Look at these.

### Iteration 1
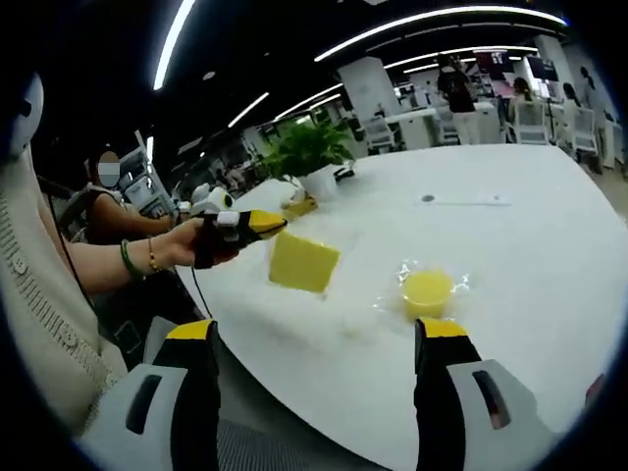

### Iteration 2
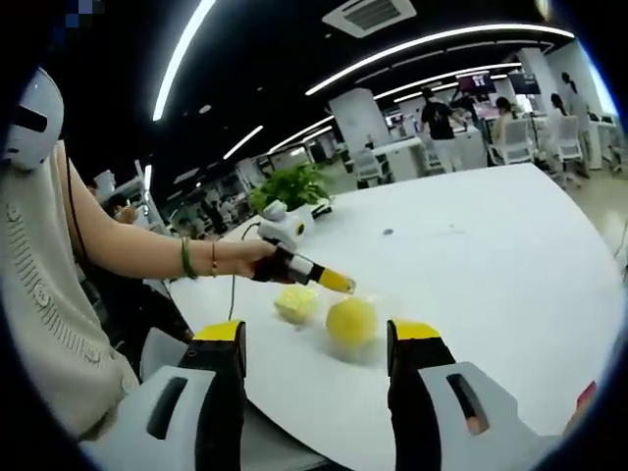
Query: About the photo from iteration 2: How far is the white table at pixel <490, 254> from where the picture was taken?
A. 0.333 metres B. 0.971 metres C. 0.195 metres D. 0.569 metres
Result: A
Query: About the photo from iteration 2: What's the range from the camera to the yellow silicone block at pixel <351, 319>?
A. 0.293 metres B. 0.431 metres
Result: A
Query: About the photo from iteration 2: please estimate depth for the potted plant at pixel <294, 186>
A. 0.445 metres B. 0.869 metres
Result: B
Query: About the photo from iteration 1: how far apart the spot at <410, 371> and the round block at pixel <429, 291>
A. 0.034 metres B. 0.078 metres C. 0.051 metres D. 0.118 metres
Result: D
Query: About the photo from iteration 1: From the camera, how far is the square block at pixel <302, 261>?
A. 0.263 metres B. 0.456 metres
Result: A
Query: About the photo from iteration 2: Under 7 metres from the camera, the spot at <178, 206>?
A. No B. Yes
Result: B
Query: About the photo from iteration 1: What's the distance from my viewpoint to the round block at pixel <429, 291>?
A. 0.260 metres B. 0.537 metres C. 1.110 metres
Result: A
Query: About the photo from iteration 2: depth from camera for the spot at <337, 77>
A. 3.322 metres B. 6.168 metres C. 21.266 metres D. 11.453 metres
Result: A
